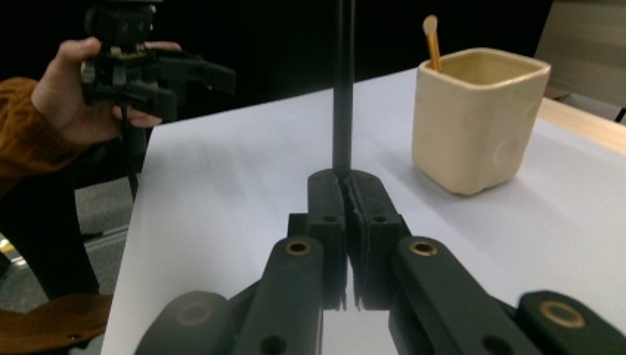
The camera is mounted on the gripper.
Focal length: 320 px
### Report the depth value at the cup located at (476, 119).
24.9 cm

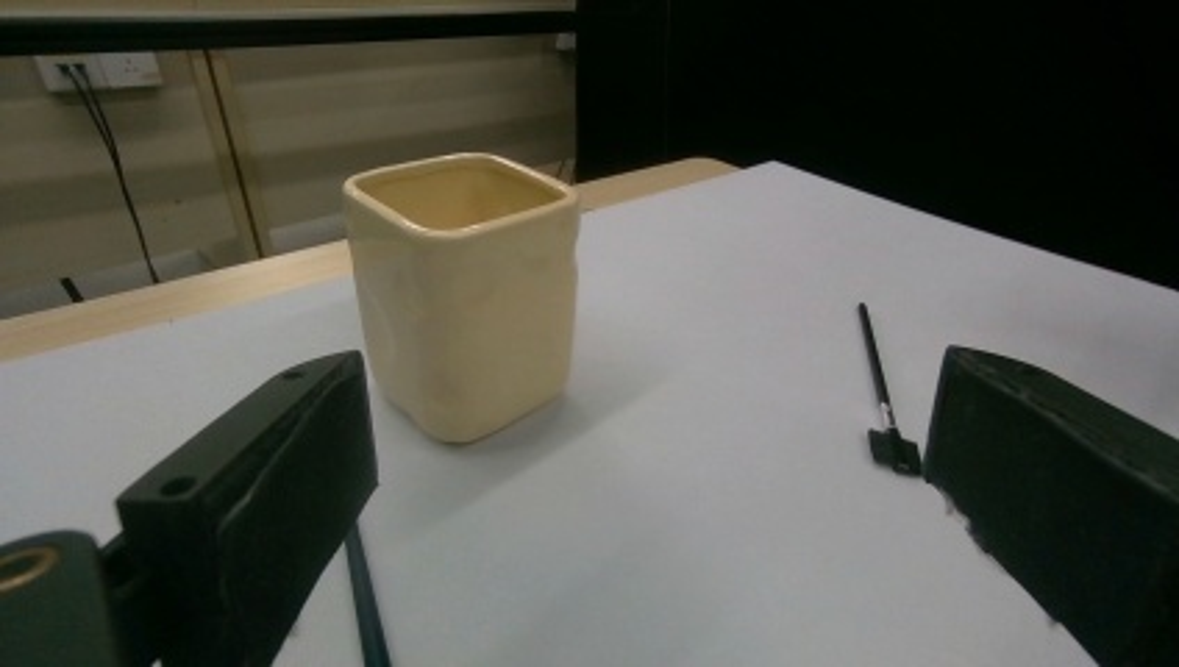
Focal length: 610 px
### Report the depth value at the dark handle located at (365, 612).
21.1 cm

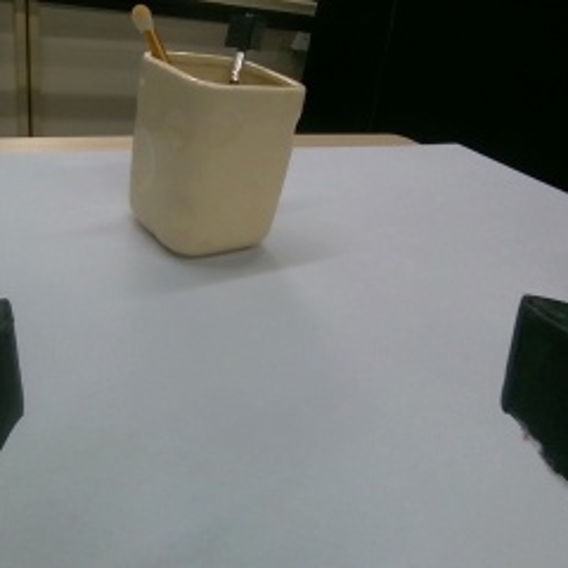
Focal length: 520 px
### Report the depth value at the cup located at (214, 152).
28.8 cm

